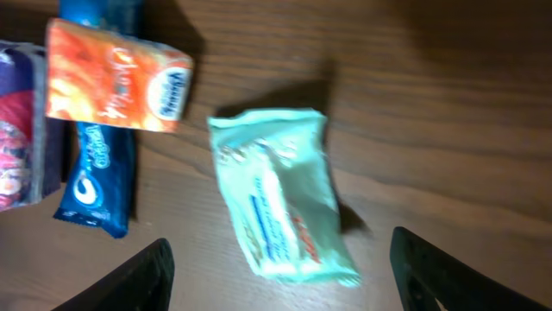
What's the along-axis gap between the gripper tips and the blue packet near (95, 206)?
~105 mm

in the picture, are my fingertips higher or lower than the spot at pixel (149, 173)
lower

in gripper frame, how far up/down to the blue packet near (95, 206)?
55 mm down

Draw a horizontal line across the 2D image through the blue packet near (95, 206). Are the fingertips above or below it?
below

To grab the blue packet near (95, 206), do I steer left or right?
left

